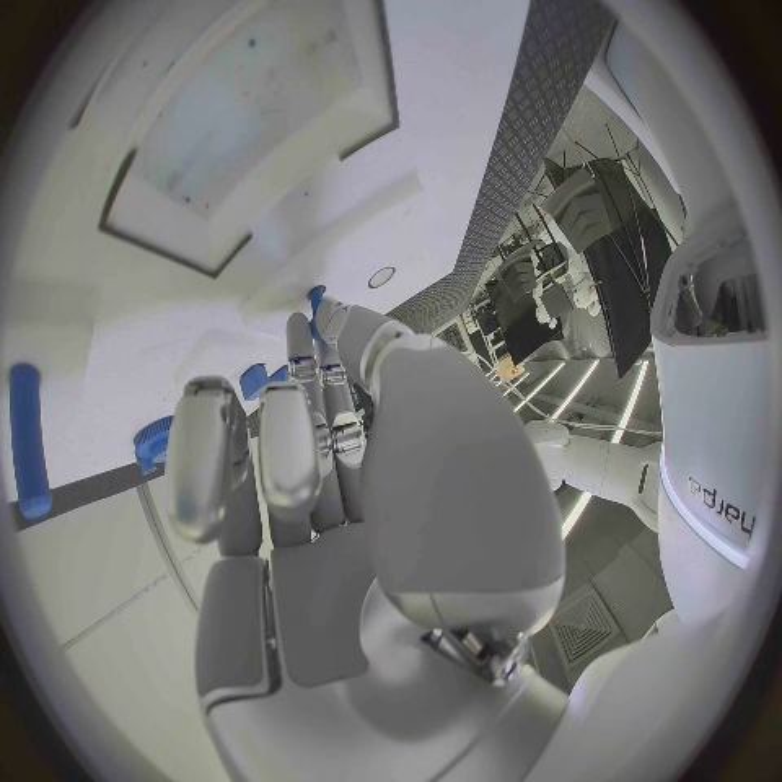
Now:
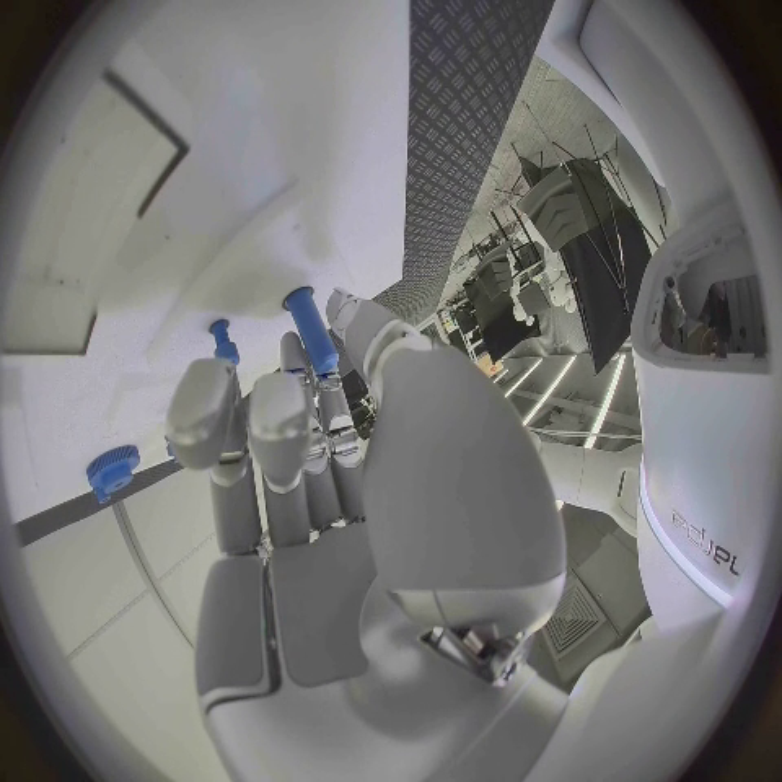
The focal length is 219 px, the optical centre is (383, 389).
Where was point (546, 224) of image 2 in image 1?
[570, 224]
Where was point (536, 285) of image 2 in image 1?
[559, 287]
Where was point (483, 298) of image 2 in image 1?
[505, 299]
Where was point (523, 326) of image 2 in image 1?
[546, 329]
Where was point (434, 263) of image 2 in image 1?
[476, 255]
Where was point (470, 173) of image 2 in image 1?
[517, 175]
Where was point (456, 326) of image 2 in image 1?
[478, 327]
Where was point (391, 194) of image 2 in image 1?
[464, 188]
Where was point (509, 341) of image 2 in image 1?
[530, 343]
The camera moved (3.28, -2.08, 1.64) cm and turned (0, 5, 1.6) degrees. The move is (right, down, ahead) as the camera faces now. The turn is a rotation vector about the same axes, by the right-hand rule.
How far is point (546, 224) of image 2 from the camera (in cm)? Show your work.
Same point in image 1: (570, 224)
Lens distortion: too large to triangulate
Depth ≈ 103.0 cm
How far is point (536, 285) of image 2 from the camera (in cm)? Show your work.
Same point in image 1: (559, 287)
Lens distortion: too large to triangulate
Depth ≈ 205.8 cm
